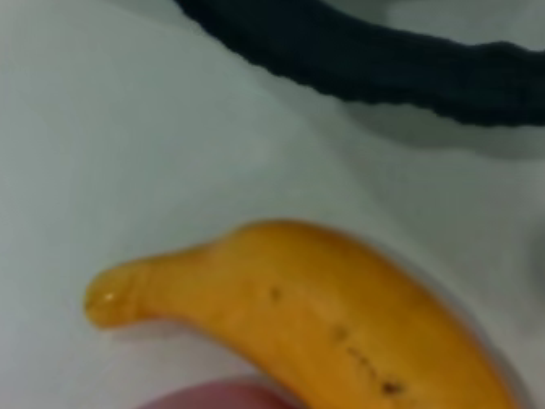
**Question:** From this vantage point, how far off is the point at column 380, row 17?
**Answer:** approximately 260mm

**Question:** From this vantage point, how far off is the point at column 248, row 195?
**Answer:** approximately 249mm

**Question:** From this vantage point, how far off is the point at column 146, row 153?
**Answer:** approximately 257mm

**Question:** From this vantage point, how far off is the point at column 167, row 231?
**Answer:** approximately 249mm

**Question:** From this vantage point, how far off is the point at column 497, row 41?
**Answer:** approximately 254mm

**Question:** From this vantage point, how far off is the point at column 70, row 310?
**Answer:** approximately 246mm

